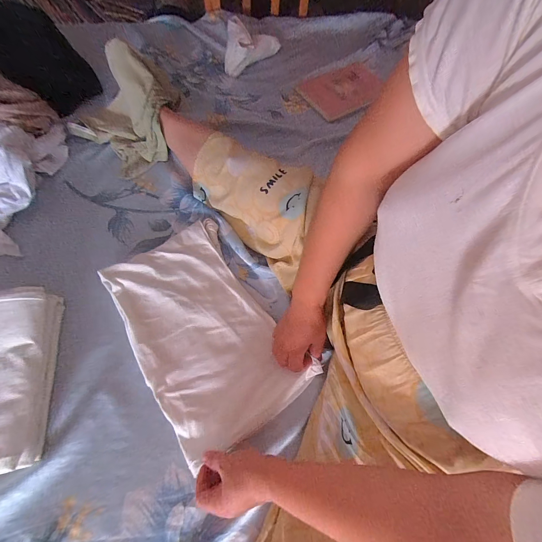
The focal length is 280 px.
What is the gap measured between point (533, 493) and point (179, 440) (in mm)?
410

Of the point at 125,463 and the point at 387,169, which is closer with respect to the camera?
the point at 387,169

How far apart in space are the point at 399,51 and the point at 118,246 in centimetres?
110.9

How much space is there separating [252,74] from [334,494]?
3.316ft

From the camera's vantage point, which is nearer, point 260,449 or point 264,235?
point 260,449

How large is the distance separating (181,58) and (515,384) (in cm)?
107.6

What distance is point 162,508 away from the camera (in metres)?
0.394

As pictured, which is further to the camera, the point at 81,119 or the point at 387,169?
the point at 81,119

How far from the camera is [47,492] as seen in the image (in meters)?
0.393

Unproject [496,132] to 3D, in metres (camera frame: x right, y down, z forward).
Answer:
(0.148, -0.091, 0.182)

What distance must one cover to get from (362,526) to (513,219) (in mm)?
269

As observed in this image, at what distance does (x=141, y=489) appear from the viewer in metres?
0.403

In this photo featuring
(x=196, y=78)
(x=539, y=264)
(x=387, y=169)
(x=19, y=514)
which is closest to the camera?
(x=539, y=264)

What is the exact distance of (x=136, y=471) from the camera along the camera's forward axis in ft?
1.351

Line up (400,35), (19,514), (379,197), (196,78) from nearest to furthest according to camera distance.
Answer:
(379,197) → (19,514) → (196,78) → (400,35)

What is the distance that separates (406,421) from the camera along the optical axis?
11.26 inches

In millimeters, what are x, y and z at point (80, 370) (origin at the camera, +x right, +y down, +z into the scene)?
(-325, 171, 473)

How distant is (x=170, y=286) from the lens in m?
0.534

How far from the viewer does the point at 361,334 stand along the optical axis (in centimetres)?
33.5

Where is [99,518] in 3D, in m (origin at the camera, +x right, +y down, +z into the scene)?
(-0.237, 0.344, 0.384)

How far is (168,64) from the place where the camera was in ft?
2.731

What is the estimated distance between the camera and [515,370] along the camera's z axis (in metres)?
0.165

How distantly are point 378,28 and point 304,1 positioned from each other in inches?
11.16
